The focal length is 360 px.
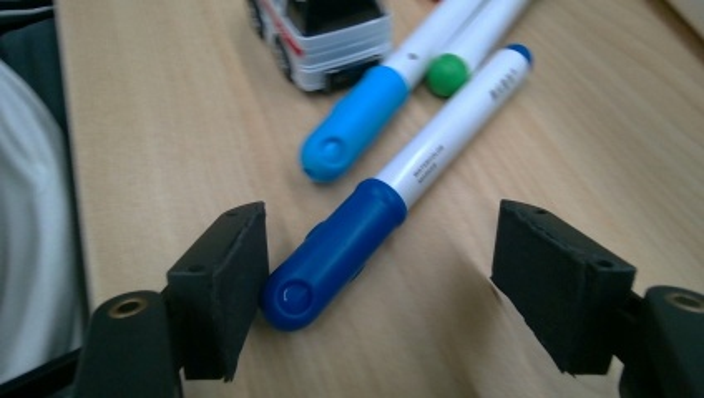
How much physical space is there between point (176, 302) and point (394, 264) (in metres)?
0.07

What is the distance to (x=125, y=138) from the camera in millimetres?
125

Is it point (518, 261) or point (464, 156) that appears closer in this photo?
point (518, 261)

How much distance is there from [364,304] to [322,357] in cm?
1.8

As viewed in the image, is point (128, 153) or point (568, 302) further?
point (128, 153)

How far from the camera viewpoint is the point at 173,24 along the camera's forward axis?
0.15m

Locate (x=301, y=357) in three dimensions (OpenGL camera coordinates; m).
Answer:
(-0.013, -0.042, -0.096)

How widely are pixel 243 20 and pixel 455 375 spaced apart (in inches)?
6.27

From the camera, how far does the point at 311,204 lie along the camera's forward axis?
0.384ft

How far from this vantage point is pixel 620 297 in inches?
2.37

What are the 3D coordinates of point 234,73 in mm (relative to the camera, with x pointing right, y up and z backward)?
(-46, 50, -142)

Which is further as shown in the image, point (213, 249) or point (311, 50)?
point (311, 50)

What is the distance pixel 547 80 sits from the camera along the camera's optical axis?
0.494 ft

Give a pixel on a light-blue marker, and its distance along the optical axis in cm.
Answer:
(377,116), 11.9 cm

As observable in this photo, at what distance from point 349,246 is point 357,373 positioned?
34mm

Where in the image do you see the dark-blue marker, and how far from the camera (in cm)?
[366, 231], 9.4 cm

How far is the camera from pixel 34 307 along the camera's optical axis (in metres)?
0.13

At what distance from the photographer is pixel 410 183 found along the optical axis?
0.352ft

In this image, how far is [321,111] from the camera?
13.6 cm
